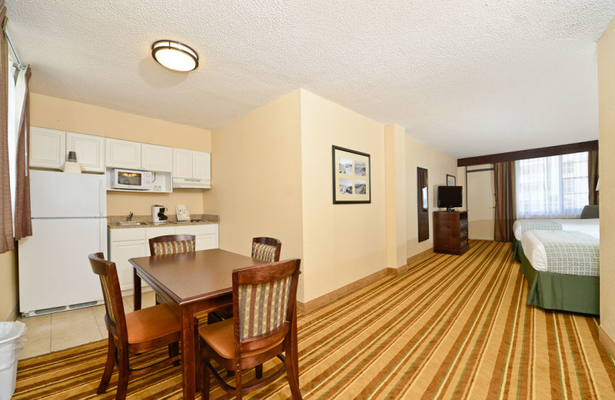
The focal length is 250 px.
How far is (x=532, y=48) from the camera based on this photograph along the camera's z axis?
7.37ft

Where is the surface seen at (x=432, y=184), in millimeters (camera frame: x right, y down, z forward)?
(3074, -388, 6211)

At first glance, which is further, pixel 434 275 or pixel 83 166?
pixel 434 275

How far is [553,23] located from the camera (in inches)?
76.5

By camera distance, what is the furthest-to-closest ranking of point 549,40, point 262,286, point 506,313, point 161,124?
point 161,124 → point 506,313 → point 549,40 → point 262,286

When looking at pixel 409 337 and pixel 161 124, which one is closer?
pixel 409 337

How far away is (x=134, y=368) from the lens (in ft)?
6.59

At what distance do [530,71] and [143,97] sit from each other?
175 inches

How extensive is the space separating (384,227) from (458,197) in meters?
3.28

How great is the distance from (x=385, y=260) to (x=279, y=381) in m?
2.98

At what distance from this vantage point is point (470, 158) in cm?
783

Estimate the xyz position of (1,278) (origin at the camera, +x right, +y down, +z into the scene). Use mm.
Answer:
(-2887, 737, 2385)

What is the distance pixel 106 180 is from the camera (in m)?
3.63

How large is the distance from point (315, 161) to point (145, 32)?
1.97 metres

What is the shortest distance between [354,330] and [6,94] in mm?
3418

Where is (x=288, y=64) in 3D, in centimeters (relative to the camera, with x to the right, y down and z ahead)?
(-18, -132, 246)

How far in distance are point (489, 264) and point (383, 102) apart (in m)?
3.93

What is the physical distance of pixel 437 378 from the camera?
183 cm

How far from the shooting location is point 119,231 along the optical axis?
11.1 feet

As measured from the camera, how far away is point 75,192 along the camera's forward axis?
9.97ft

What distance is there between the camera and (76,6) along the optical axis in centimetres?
174

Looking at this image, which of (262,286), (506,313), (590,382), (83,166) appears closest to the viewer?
(262,286)

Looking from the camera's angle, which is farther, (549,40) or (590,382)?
(549,40)
